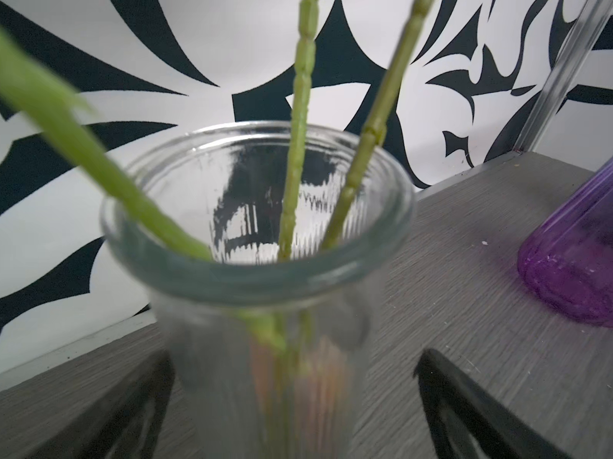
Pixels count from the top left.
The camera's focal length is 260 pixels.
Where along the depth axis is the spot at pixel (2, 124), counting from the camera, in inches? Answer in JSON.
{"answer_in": 6.1}

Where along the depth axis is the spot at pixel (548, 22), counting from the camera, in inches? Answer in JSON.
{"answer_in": 18.5}

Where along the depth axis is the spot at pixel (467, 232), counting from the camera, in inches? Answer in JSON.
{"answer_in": 14.9}

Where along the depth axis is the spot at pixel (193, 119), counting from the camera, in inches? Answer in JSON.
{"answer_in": 8.6}

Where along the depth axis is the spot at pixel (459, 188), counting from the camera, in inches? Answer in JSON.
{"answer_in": 18.5}

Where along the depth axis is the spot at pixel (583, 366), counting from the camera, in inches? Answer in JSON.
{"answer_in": 9.6}

